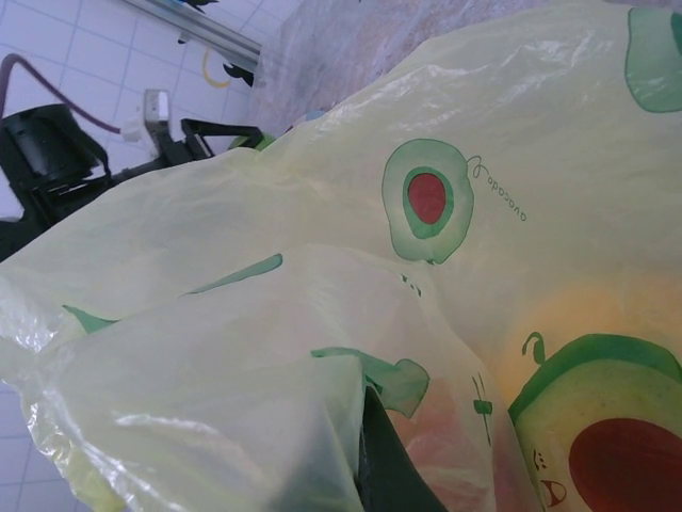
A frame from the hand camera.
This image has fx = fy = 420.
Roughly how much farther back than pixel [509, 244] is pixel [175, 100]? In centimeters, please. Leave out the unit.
54.2

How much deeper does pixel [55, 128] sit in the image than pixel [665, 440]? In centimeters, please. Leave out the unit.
21.4

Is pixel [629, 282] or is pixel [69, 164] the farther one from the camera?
pixel [69, 164]

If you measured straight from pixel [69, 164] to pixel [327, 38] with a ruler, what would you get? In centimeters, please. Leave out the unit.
32.2

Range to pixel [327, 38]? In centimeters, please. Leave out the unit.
50.6

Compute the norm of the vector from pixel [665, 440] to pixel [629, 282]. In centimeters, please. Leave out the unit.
5.8

